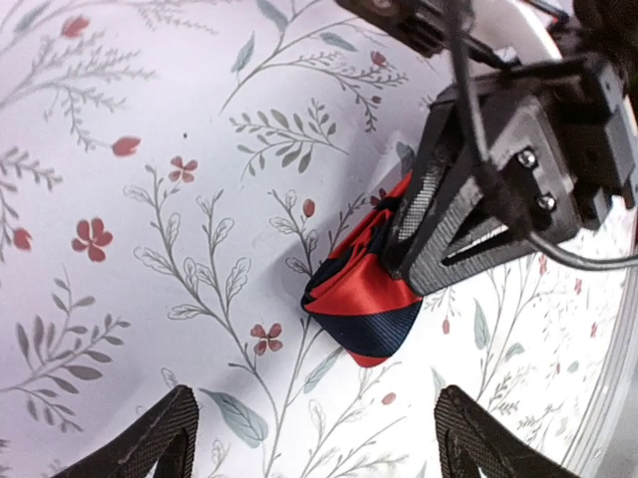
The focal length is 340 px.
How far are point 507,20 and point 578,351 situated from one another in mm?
282

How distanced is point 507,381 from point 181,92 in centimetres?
25.0

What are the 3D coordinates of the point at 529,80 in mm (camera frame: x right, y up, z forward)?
(77, 56, 98)

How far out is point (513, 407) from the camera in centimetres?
18.6

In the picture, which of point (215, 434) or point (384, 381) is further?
point (384, 381)

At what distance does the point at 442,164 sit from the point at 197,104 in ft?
0.352

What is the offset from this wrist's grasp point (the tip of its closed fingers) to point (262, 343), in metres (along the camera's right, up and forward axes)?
(-0.022, 0.008, 0.037)

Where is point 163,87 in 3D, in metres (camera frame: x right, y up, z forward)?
(-0.066, 0.064, 0.128)

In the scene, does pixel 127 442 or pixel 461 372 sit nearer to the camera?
pixel 127 442

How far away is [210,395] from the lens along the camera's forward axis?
119mm

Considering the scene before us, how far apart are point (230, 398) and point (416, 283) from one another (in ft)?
0.278

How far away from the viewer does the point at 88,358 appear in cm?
10.2

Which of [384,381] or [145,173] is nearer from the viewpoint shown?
[145,173]

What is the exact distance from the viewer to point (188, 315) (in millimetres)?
121

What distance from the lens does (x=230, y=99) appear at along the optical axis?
140 mm

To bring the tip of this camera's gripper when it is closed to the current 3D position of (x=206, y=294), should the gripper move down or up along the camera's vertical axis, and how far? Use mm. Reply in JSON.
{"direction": "up", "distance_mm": 29}

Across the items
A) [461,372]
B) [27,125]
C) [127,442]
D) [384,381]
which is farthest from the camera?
[461,372]

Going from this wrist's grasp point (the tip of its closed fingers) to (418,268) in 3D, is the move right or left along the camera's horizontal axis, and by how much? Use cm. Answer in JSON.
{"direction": "right", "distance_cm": 3.6}

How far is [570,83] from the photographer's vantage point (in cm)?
8.7

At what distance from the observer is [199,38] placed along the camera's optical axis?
0.138 metres

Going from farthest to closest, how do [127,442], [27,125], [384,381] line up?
[384,381] > [27,125] > [127,442]

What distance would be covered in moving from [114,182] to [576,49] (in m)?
0.208

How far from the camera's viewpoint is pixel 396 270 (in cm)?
13.1

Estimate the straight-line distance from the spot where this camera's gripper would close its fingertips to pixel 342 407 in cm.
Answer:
5.4

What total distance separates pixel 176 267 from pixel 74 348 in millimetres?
53

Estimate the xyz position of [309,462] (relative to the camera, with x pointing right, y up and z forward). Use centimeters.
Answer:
(-0.3, -10.3, 12.9)

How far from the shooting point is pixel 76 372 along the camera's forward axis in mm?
99
